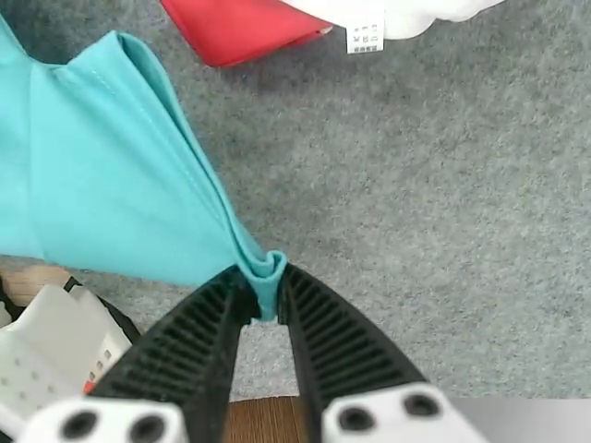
How far do you reckon the spot at x=483, y=148 is from the spot at x=568, y=143? Give it in cm.
5.1cm

distance camera the spot at x=63, y=30
Give it in cm.
18.7cm

Depth to the spot at x=568, y=143, please. Give it in cm.
23.8cm

Would you say the spot at x=536, y=345 sits under 16cm away from the camera? Answer yes or no.
no

Figure out whether the spot at x=235, y=278 or the spot at x=483, y=148 is nearer the camera.
the spot at x=235, y=278

Find the distance between the spot at x=114, y=417 and the camera. Give it in cm.
7.3cm

Please give distance of the spot at x=235, y=278 from the spot at x=63, y=30. Give it in cm.
14.8cm

What depth would a depth sensor at the camera report for the spot at x=358, y=125? Give it in cm.
22.1cm

